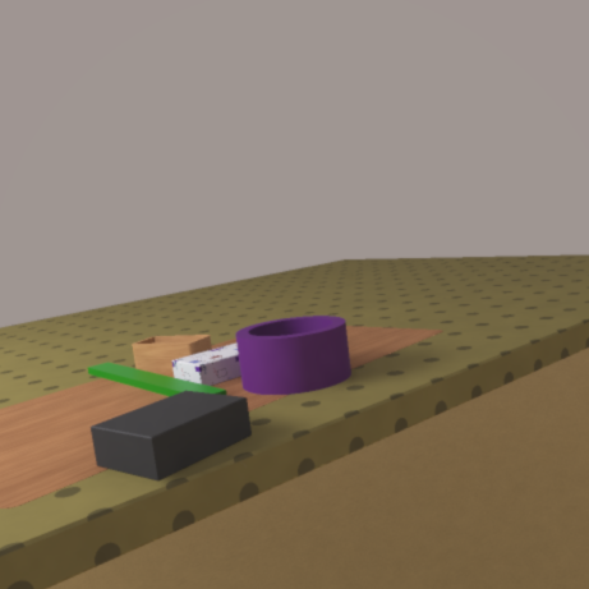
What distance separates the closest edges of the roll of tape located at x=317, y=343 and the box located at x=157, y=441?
around 82mm
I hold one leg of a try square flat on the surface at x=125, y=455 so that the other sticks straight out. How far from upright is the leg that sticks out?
around 90 deg
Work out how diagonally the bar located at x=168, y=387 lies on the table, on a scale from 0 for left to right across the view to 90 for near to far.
around 51 deg
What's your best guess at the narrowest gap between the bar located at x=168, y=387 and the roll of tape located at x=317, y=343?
around 21mm
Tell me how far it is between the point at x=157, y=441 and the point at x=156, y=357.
around 300mm
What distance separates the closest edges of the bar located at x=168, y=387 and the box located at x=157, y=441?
around 50mm
